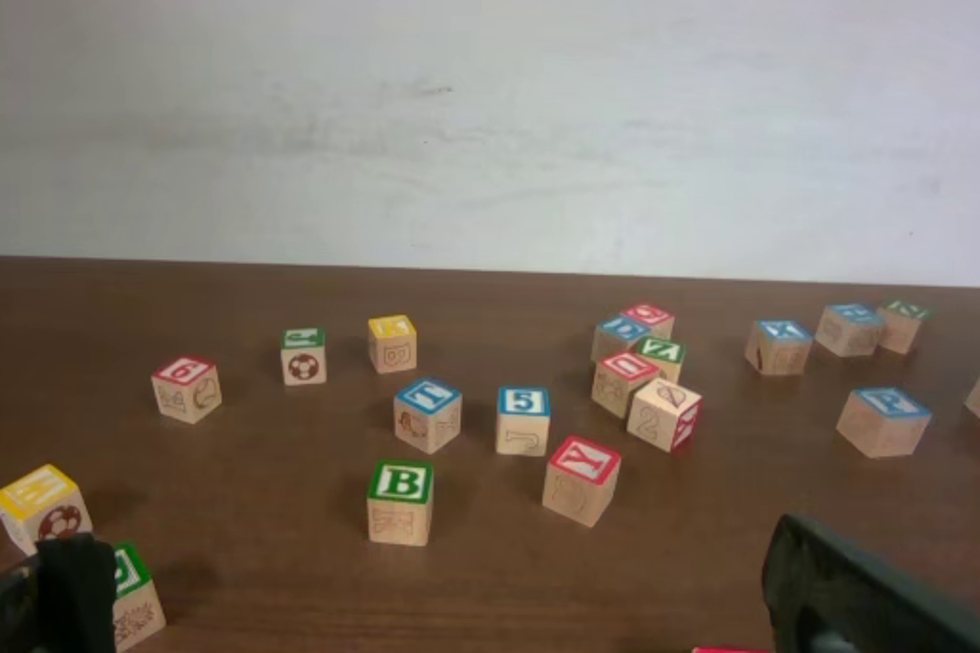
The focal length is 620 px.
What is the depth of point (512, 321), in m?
0.530
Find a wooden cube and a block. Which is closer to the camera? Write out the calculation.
Wooden cube: pixel (885, 419), depth ~ 36.3 cm
Block: pixel (41, 505), depth ~ 30.0 cm
Compare the depths: 30.0 < 36.3
Closer to the camera: block
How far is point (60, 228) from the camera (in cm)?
63.6
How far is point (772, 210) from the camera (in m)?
0.571
